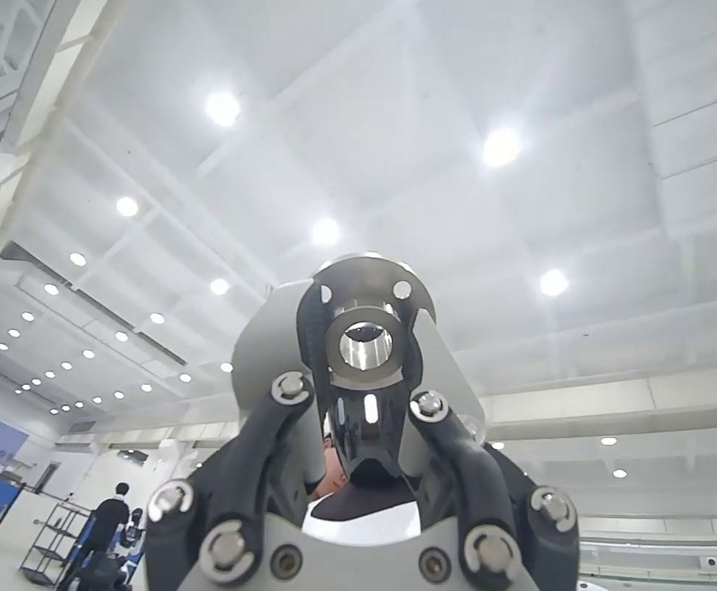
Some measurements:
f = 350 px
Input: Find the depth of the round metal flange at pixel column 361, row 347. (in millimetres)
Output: 141 mm.
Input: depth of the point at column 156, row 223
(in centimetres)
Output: About 612.5 cm.
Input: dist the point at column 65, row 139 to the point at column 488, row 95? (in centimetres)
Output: Estimated: 638.7 cm.
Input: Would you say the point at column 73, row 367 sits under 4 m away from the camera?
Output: No.
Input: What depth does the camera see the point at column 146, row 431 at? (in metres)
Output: About 7.923 m from the camera.
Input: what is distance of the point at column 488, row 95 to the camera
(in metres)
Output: The depth is 4.260 m.
